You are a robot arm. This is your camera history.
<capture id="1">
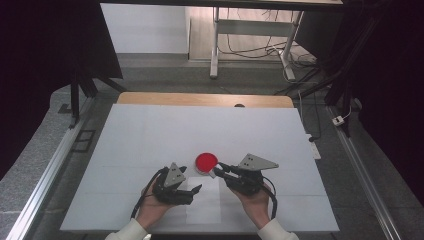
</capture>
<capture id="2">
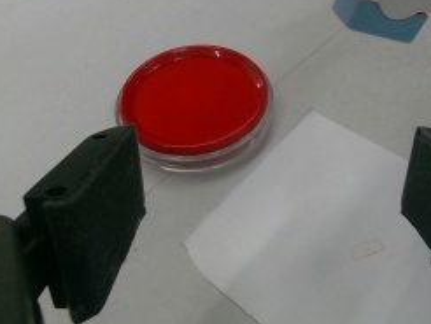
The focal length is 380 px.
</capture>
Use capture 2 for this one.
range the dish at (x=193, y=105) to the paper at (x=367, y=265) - 11.1 cm.
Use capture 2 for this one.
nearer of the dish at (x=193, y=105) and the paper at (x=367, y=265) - The paper.
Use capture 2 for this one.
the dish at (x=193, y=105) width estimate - 7.5 cm.
